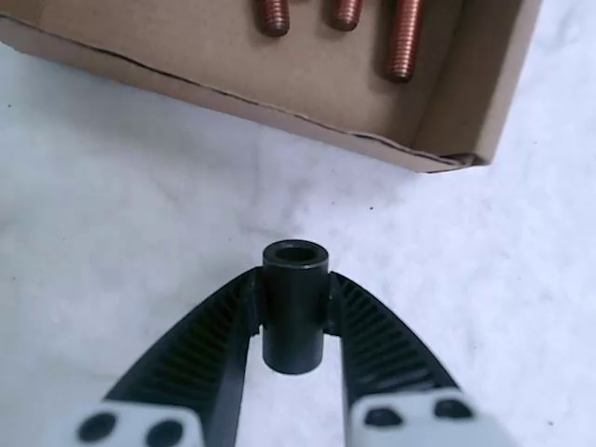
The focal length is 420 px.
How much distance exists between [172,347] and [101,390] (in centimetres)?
7.3

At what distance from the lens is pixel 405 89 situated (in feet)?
0.53

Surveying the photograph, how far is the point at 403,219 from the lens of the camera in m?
0.16

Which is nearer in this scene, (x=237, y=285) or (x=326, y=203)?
(x=237, y=285)

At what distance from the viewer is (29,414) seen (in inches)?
5.82

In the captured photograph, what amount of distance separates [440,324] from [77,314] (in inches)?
5.26

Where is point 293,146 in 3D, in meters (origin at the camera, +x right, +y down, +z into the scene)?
(-0.005, -0.029, 0.156)

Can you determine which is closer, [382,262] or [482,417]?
[482,417]

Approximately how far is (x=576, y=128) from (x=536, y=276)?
6.0 cm

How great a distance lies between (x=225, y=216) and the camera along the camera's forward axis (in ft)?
0.50

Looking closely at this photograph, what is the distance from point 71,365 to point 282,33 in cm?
14.0

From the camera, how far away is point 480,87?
12.9cm

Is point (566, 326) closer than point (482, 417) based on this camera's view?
No

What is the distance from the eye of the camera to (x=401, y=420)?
7.8cm

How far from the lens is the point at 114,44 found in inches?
5.87

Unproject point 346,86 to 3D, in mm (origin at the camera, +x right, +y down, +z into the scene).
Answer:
(15, -52, 159)

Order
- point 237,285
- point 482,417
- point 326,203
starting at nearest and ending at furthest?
point 482,417, point 237,285, point 326,203

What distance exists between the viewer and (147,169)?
5.91 inches

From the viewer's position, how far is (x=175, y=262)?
15.2 cm

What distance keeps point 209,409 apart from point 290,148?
99 mm

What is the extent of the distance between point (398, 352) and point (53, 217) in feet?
0.42

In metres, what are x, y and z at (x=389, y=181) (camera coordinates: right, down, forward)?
(0.032, -0.016, 0.161)

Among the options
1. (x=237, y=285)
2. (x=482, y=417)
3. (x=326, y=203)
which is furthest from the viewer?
(x=326, y=203)
